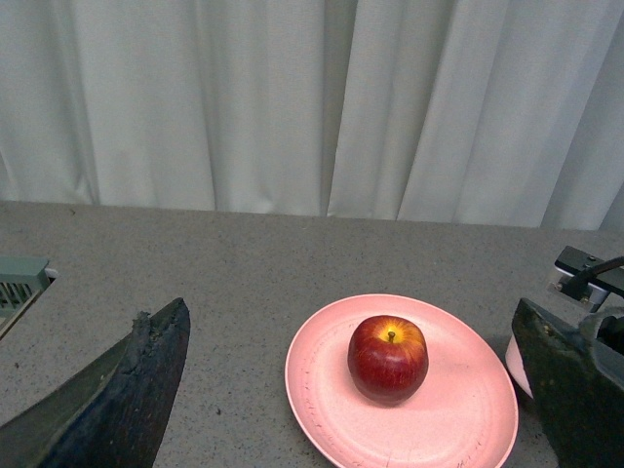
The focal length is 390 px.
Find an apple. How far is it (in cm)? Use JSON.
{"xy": [386, 356], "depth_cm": 34.9}
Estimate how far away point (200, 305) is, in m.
0.497
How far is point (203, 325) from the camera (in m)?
0.470
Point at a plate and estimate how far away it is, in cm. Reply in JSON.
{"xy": [458, 423], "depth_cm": 37.2}
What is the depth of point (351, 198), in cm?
68.1
